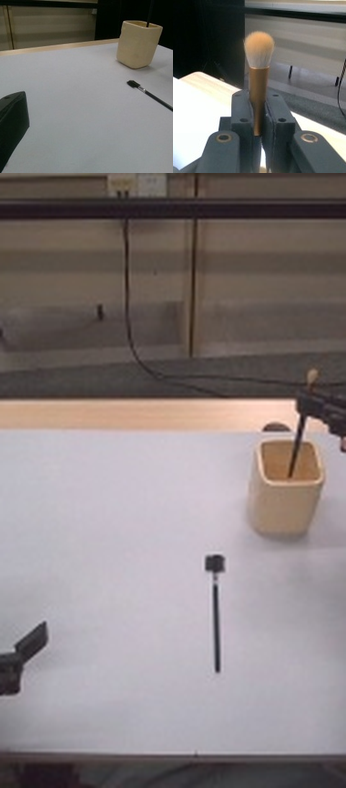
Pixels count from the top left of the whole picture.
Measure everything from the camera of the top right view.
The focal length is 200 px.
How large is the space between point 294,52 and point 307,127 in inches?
46.88

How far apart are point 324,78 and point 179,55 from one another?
4.289ft

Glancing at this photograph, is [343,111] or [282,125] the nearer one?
[282,125]

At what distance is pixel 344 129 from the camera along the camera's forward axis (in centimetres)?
136.4

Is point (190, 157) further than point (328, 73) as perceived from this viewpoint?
No

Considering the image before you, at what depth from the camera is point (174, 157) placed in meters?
0.332

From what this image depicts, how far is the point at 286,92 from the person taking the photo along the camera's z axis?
1.777 m

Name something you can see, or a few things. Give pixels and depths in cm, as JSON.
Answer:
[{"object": "makeup brush", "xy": [258, 83], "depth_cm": 9.2}]

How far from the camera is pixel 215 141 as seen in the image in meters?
0.065

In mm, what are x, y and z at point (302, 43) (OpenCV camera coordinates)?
(306, -310, 1480)

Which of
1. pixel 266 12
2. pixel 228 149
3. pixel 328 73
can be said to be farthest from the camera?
pixel 328 73

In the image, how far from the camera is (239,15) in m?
1.229

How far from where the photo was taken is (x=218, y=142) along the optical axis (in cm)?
6.5

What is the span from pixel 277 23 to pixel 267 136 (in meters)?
1.530

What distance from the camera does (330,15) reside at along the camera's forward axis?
3.049 feet

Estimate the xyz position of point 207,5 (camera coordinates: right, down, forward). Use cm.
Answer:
(-36.4, -55.7, 135.4)

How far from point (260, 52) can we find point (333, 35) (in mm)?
1372

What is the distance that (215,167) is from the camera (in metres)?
0.053
